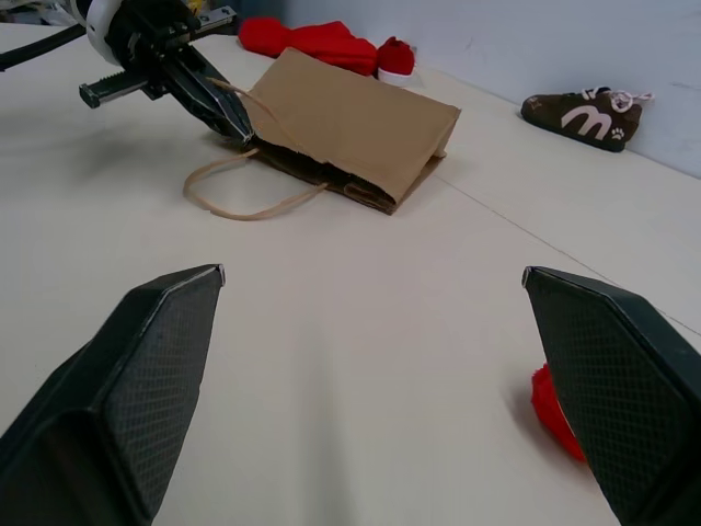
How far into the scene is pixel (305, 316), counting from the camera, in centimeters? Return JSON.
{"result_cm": 23.4}
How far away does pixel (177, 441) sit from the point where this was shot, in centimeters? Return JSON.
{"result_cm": 7.4}
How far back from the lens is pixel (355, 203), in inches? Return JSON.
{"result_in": 14.0}
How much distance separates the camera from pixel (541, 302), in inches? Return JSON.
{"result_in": 3.7}
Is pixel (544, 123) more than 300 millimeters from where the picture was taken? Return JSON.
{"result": true}
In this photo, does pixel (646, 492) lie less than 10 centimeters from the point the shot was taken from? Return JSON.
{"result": true}
